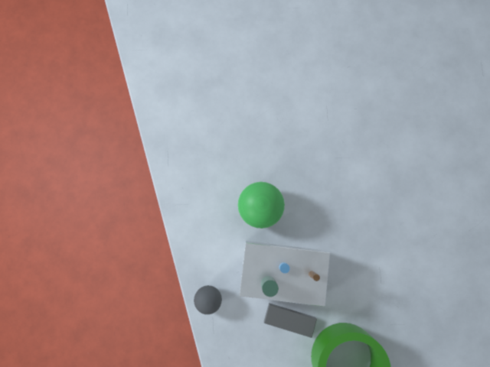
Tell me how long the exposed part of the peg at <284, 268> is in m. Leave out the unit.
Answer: 0.012
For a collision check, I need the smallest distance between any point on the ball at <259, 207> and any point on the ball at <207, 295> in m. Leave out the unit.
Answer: 0.101
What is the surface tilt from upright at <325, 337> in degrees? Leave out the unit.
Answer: 0
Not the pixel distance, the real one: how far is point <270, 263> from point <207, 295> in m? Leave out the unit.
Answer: 0.099
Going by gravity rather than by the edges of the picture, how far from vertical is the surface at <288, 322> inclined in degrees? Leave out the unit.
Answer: 90
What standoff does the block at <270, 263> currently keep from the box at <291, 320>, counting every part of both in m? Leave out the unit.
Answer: 0.015
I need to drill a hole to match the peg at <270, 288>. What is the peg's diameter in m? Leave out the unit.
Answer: 0.020
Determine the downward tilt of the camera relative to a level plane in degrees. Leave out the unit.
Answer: 83
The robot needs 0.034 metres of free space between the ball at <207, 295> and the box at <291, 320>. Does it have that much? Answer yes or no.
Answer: yes
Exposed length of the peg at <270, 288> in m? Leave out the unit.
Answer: 0.035
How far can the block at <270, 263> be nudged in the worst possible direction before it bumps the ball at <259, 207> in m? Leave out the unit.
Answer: 0.021
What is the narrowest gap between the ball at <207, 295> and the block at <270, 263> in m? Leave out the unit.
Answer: 0.027
